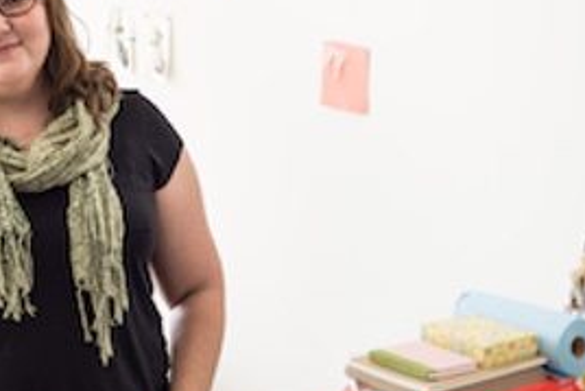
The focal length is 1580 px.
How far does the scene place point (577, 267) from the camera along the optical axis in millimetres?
2715

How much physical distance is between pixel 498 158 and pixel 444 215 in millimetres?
182

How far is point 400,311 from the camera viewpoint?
10.5 ft

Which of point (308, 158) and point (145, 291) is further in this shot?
point (308, 158)

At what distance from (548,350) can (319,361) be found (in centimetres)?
102

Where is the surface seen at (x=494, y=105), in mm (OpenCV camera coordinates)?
(365, -163, 2915)

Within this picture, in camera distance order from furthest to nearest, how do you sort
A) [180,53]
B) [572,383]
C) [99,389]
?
[180,53]
[572,383]
[99,389]

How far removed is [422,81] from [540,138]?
0.95 feet

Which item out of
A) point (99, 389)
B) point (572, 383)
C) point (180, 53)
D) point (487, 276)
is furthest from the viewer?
point (180, 53)

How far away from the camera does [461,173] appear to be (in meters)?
3.00

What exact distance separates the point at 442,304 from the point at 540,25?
60 centimetres

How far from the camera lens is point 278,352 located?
3512 millimetres

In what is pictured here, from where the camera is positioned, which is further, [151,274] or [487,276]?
[487,276]

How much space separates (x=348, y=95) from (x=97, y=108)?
4.01 feet

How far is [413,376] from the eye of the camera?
7.77 ft

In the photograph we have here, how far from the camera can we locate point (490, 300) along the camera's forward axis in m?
2.60

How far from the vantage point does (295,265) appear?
3.41 metres

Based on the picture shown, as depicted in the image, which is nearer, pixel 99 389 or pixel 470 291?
pixel 99 389

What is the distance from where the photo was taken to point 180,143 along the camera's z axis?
2.12 m

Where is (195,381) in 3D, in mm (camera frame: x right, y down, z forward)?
(-129, 247, 2104)

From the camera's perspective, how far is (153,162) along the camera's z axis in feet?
6.77

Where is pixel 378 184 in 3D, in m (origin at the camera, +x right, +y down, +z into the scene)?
(0.17, -0.02, 3.18)

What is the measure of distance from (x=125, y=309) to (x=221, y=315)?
21 centimetres
